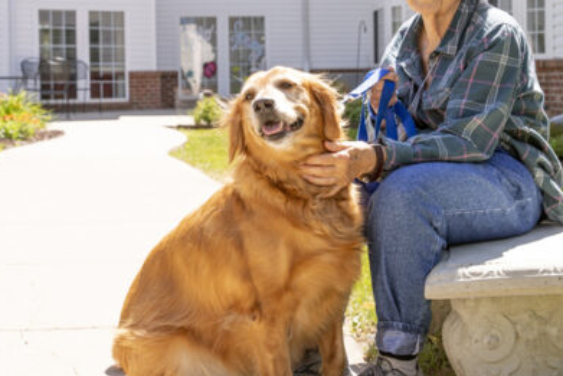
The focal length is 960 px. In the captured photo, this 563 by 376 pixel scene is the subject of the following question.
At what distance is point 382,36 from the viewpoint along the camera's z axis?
24404mm

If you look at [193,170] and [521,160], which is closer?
[521,160]

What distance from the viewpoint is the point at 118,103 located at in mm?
23613

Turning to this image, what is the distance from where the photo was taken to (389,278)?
3280 mm

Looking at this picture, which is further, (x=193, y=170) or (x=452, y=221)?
(x=193, y=170)

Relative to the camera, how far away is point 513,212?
3.37 m

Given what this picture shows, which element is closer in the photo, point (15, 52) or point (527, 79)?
point (527, 79)

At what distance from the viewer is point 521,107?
353cm

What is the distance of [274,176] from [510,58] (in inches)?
37.9

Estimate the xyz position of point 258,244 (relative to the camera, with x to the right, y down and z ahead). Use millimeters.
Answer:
(-74, 183, 3165)

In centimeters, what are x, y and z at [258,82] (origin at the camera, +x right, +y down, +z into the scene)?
(-8, -35, 321)

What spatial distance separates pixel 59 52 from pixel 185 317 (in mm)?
20368

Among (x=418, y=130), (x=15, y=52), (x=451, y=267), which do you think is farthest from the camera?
(x=15, y=52)

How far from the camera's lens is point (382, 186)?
3332 mm

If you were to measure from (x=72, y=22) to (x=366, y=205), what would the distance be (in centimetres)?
2035

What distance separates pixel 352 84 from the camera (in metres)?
25.2

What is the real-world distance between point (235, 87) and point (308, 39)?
7.61ft

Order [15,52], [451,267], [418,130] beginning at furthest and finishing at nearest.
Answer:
[15,52], [418,130], [451,267]

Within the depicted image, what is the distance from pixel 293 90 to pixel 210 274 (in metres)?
0.68

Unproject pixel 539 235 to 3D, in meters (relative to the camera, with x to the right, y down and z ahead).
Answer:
(0.92, 0.17, 3.38)

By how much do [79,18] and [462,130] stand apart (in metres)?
20.5

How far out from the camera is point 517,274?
9.80 feet

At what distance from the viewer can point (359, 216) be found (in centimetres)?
332
